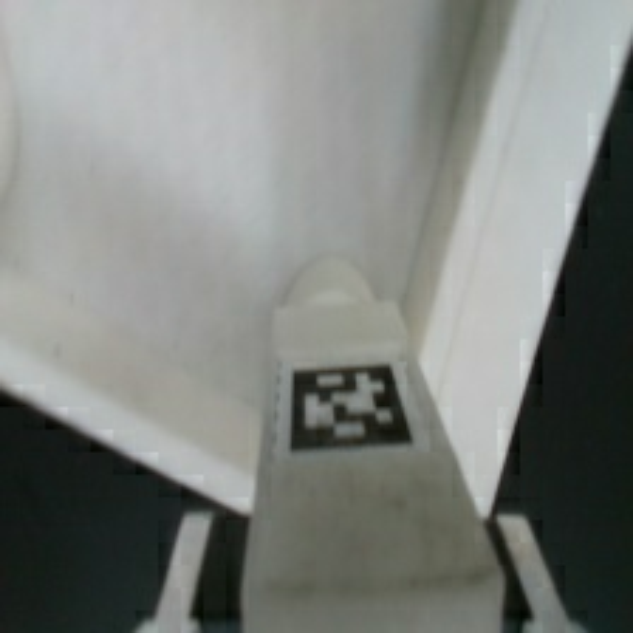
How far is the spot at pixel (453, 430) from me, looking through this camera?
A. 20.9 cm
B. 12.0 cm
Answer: B. 12.0 cm
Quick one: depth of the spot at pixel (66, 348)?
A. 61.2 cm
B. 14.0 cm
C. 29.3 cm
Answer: B. 14.0 cm
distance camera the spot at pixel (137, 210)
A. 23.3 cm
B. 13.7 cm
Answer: B. 13.7 cm
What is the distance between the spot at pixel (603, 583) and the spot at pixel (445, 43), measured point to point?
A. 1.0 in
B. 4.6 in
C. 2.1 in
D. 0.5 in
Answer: B. 4.6 in
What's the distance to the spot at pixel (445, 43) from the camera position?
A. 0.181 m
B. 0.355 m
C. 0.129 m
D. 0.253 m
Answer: C. 0.129 m
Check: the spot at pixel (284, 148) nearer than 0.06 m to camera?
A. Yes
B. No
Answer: B. No
